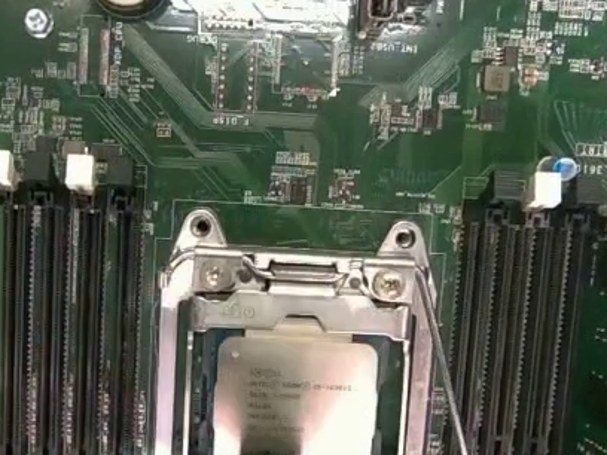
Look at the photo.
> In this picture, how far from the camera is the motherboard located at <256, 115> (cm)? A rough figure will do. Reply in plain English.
Measured from the camera, the motherboard located at <256, 115> is 16 centimetres away.
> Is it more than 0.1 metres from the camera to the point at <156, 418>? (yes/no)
Yes
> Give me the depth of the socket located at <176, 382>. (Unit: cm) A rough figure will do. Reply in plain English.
The socket located at <176, 382> is at a depth of 16 centimetres.
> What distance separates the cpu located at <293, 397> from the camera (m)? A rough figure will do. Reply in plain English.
The estimated depth of the cpu located at <293, 397> from the camera is 0.16 metres.
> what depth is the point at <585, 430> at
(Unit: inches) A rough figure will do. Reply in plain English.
The point at <585, 430> is at a depth of 6 inches.
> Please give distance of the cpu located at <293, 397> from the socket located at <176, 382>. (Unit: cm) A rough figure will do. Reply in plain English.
The estimated distance from the socket located at <176, 382> to the cpu located at <293, 397> is 3 centimetres.
